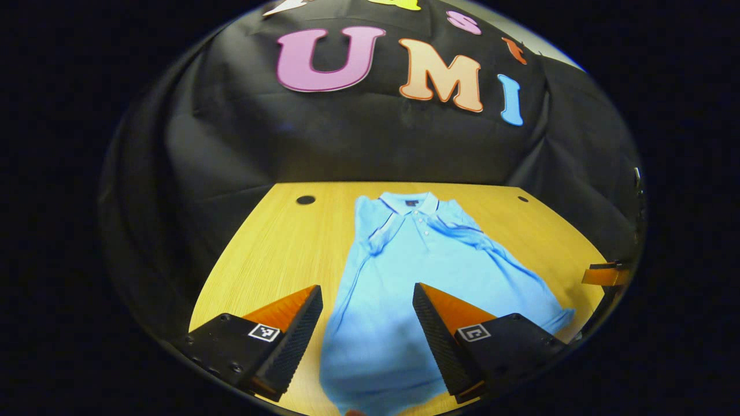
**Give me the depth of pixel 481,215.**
17.5 inches

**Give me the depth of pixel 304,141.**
19.2 inches

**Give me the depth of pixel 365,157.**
21.5 inches

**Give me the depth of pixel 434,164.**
22.9 inches

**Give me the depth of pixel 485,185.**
25.9 inches

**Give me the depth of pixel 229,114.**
14.6 inches

